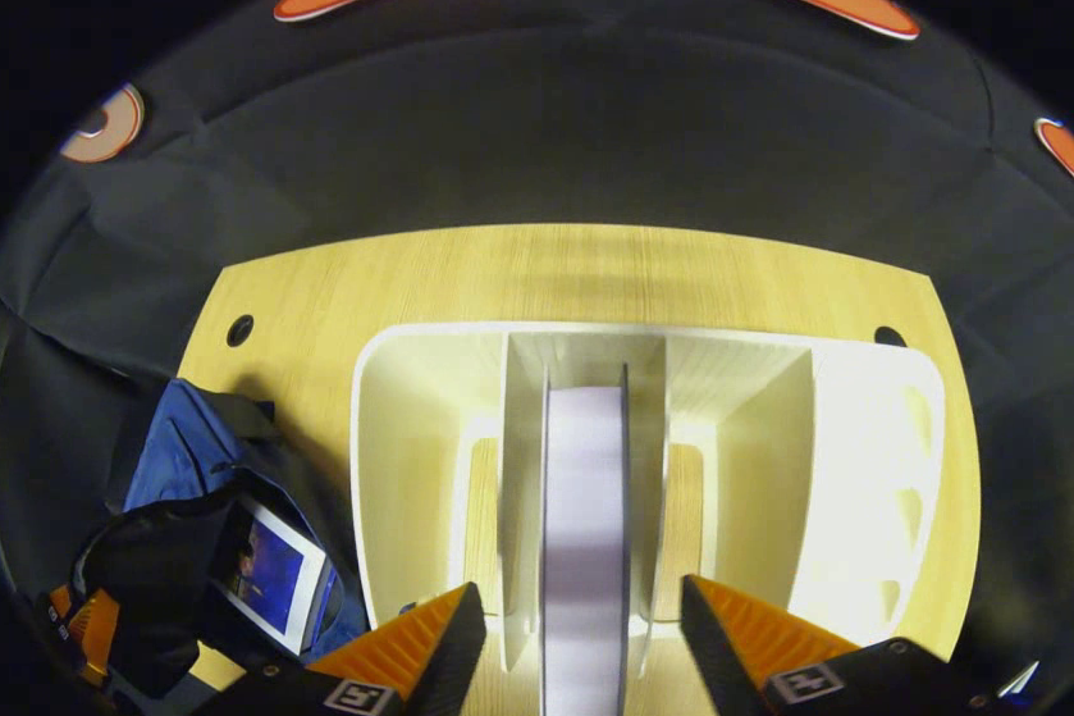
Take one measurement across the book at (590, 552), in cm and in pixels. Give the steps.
Real size ≈ 2.9 cm
Endpoints: (542, 551), (629, 553)
Apparent size = √((629 - 542)² + (553 - 551)²) = 87 px
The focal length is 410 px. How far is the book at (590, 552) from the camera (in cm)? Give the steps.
Depth = focal length · real size / apparent size = 410 · 2.9 / 87 = 13.7 cm
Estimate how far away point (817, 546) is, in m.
0.19
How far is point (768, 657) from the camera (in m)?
0.08
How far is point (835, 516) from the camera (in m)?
0.19
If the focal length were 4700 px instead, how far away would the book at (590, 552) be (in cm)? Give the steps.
Depth = focal length · real size / apparent size = 4700 · 2.9 / 87 = 156.7 cm
